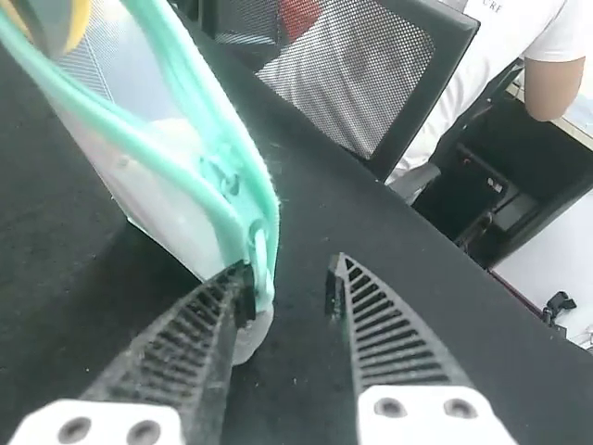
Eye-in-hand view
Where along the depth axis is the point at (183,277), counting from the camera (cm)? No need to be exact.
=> 29 cm
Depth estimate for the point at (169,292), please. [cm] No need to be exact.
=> 28 cm
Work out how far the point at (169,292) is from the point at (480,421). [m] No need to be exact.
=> 0.23 m
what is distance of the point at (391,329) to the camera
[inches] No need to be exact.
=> 4 in
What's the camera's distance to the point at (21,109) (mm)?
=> 342 mm
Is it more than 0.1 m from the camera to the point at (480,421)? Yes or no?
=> no
